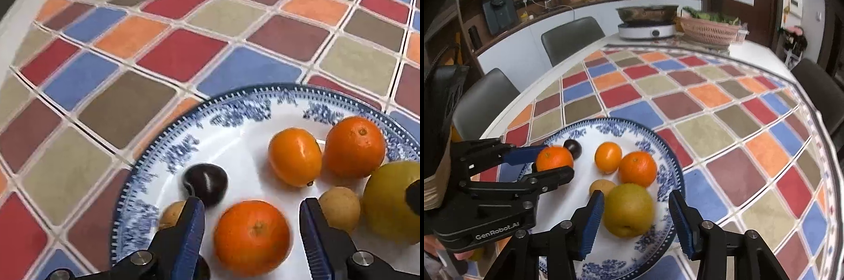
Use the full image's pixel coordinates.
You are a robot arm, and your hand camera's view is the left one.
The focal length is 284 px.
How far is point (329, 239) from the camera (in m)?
0.089
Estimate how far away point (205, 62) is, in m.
0.246
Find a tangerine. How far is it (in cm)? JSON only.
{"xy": [251, 238], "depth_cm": 11.4}
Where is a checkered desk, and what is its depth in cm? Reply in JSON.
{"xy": [209, 19], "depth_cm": 28.8}
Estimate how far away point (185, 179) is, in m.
0.158
